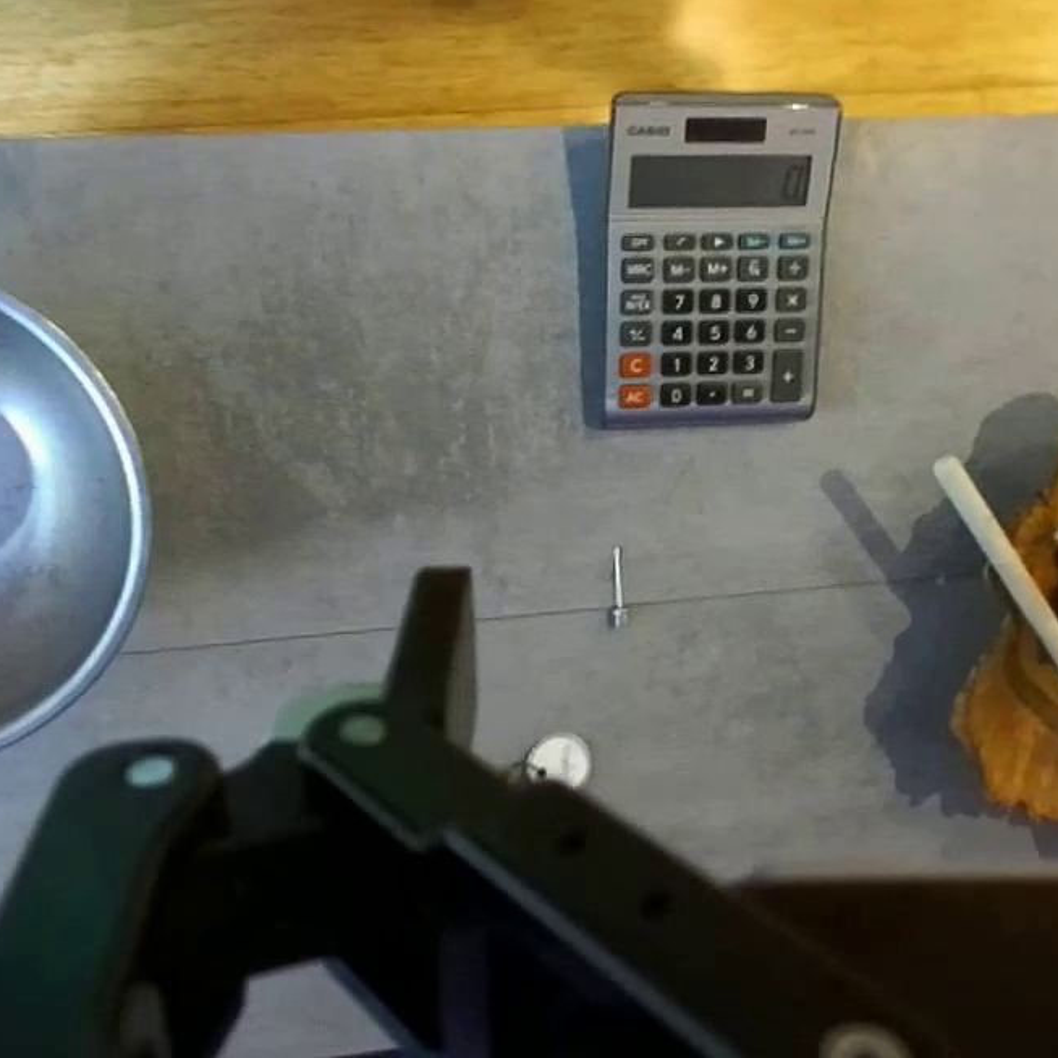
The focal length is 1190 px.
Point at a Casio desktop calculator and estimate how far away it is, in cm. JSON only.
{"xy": [722, 157], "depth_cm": 51.4}
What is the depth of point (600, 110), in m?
1.28
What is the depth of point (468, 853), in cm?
9.0
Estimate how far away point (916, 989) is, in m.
0.08
